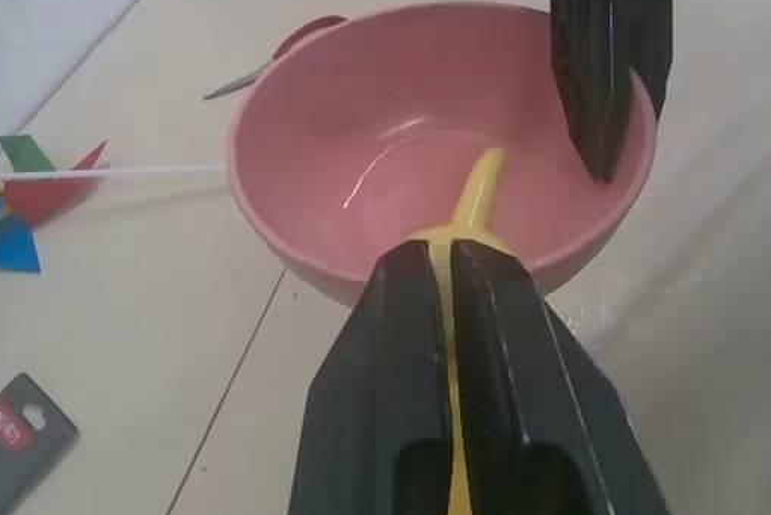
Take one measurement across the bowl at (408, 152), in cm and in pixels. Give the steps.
Real span ≈ 11.6 cm
Edge pixels: (227, 163), (654, 139)
Span in pixels = sqrt((654 - 227)^2 + (163 - 139)^2) = 428 px
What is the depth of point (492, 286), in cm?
7.4
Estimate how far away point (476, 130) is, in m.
0.22
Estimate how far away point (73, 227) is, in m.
0.43
